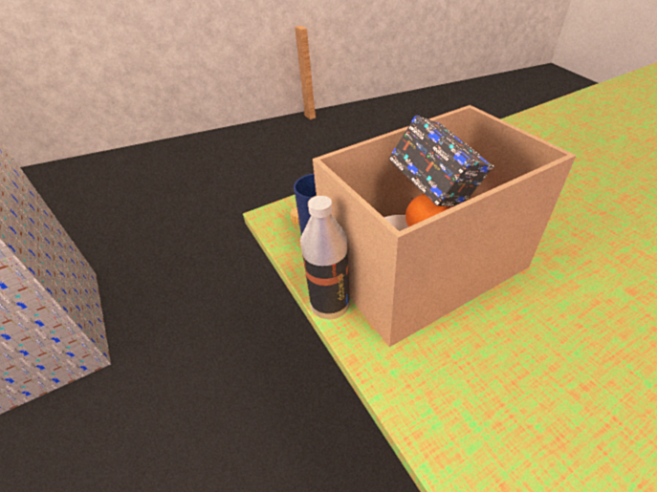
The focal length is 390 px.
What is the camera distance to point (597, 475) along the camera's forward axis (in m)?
0.431

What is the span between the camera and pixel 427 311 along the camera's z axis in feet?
1.862

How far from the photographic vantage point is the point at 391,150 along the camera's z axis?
610 mm

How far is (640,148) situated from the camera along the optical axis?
0.918 metres

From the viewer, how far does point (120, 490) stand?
1.201m

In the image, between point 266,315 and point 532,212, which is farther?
point 266,315

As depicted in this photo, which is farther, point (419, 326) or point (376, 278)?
point (419, 326)

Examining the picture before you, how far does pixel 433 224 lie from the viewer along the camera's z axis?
44.2cm

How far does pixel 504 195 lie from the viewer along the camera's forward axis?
48.3 centimetres

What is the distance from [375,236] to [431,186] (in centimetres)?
11.9

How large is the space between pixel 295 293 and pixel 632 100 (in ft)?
3.789

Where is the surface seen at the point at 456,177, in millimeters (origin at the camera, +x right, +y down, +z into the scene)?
(165, -88, 493)

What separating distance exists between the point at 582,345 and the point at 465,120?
39.7 centimetres

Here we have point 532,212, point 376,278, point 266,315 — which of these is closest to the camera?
point 376,278

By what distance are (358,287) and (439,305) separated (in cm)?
12.4

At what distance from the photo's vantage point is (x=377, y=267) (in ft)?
1.644

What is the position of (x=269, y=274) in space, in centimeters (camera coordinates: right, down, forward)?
(-27.5, 13.4, 182.0)
